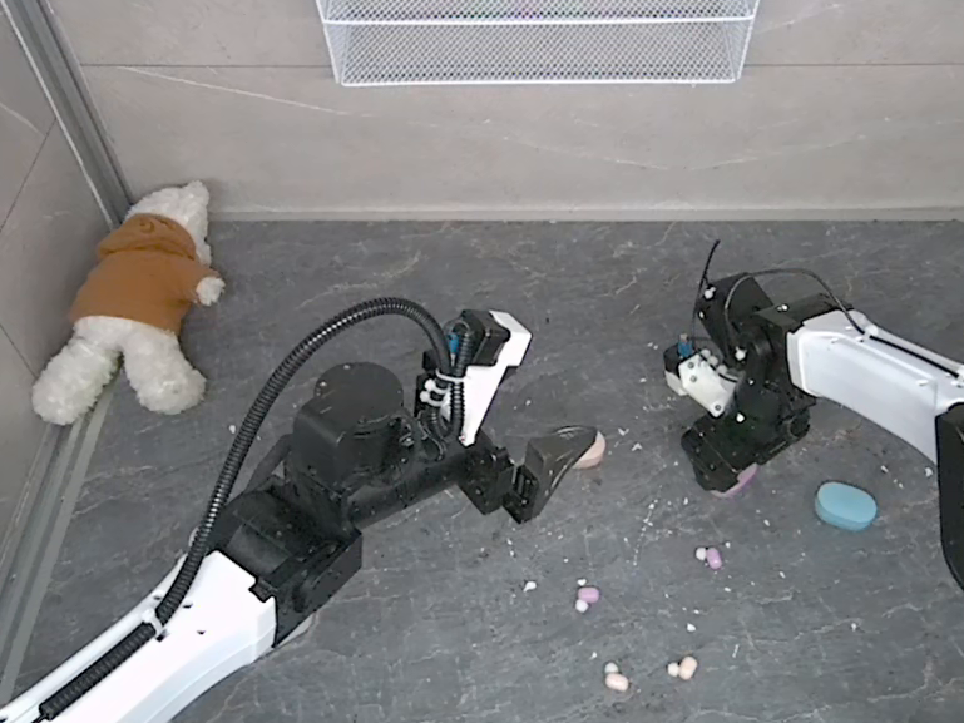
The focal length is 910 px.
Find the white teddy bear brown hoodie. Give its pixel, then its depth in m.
(144, 277), 1.070 m
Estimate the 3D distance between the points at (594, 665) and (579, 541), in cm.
12.6
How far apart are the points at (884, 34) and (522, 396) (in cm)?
59.5
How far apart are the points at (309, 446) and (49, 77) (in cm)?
72.7
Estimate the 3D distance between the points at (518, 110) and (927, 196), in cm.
58.0
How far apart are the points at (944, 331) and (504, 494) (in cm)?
70.3
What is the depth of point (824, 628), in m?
0.881
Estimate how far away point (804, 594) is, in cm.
90.6
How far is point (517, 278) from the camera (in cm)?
117.3
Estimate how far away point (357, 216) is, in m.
1.241
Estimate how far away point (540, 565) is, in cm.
92.4
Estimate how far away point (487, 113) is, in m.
1.143
